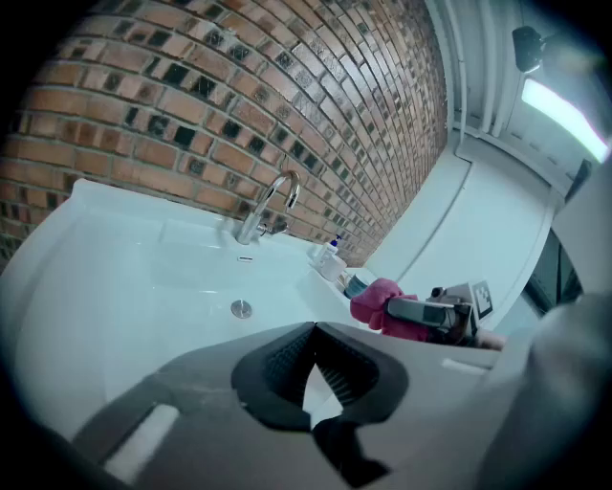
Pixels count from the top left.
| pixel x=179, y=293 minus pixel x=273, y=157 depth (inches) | -5 |
